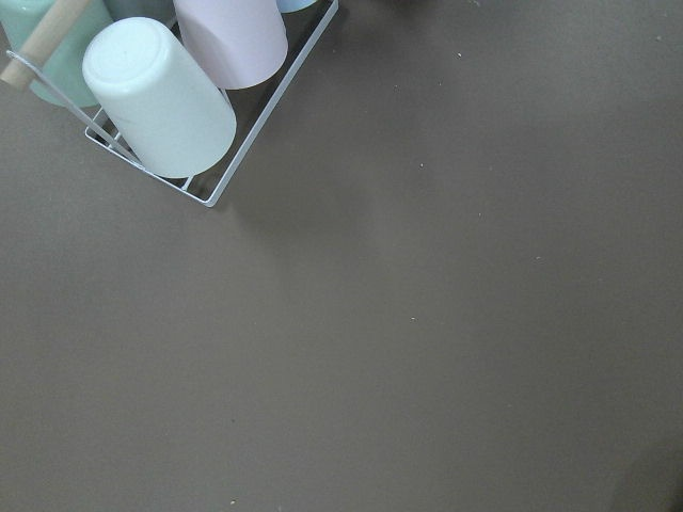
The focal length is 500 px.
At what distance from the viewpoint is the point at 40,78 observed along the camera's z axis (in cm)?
28.6

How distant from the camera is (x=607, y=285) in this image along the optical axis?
409 mm

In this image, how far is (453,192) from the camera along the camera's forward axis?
428 millimetres

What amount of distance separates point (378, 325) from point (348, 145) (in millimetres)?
160

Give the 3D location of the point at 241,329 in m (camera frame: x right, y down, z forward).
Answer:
(-0.083, 0.058, 0.413)

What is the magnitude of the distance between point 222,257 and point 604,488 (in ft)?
1.17

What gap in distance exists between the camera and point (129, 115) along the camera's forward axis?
0.29 m

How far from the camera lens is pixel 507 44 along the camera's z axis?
45.0 cm

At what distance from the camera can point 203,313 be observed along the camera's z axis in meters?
0.42

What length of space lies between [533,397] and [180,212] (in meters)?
0.33

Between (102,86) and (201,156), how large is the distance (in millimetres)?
75

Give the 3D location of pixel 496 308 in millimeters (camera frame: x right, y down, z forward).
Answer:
(127, 41, 409)

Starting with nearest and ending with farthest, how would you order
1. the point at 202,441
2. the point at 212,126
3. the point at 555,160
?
the point at 212,126 < the point at 202,441 < the point at 555,160

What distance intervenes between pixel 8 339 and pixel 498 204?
43.2 cm

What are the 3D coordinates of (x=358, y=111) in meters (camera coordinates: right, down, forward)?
(0.014, -0.132, 0.444)

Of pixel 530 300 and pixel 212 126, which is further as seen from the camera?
pixel 530 300

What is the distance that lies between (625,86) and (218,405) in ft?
1.47

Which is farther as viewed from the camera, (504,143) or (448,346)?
(504,143)

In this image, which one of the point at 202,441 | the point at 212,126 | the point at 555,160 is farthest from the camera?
the point at 555,160

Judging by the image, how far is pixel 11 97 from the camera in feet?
1.50

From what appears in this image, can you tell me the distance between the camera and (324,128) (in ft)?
1.45

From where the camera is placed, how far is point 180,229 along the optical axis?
43.0 centimetres

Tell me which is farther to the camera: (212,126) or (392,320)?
(392,320)
